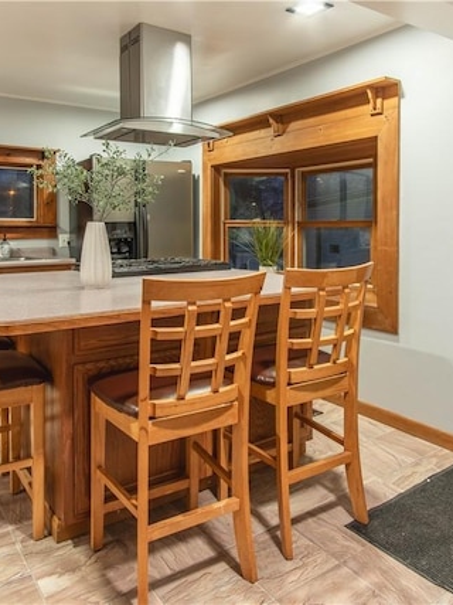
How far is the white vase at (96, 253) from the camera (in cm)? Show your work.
Edge pixels: (96, 220), (96, 287)
Real size: about 30.2 cm
Apparent size = 287 - 220 = 67 px
Focal length: about 540 px
Distance = focal length * real size / apparent size = 540 * 30.2 / 67 = 243.4 cm
